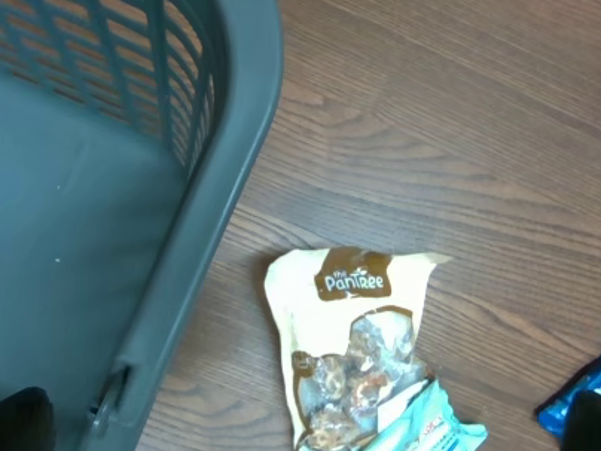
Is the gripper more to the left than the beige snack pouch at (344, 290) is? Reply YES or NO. YES.
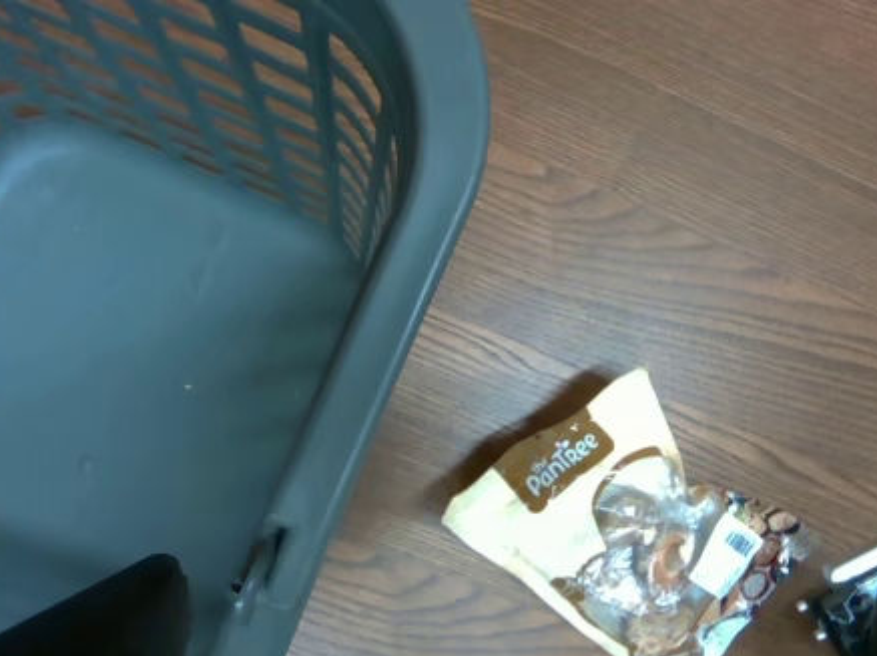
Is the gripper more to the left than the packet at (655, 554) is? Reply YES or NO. YES.
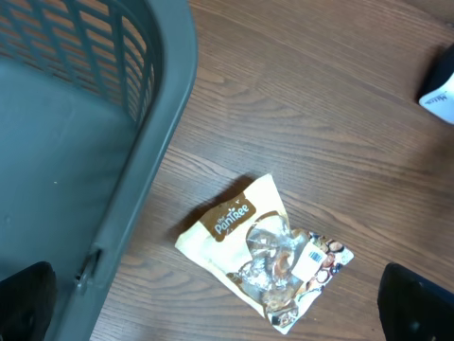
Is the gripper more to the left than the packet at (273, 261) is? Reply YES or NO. YES.
